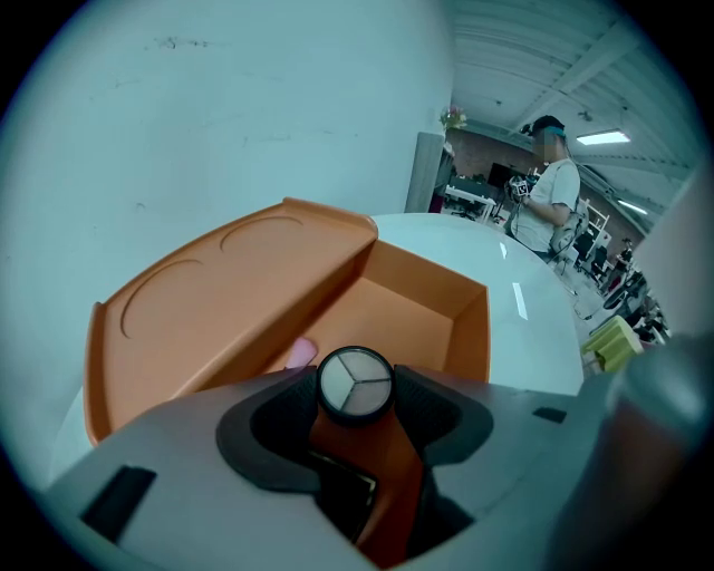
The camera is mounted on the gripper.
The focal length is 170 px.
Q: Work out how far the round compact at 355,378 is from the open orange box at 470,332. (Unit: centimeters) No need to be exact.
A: approximately 10 cm
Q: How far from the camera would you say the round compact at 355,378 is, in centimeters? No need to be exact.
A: approximately 9 cm
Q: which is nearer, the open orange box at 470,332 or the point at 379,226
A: the open orange box at 470,332
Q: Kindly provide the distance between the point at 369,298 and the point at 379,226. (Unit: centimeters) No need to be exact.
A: approximately 22 cm
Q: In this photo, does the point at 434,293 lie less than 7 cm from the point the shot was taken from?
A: no
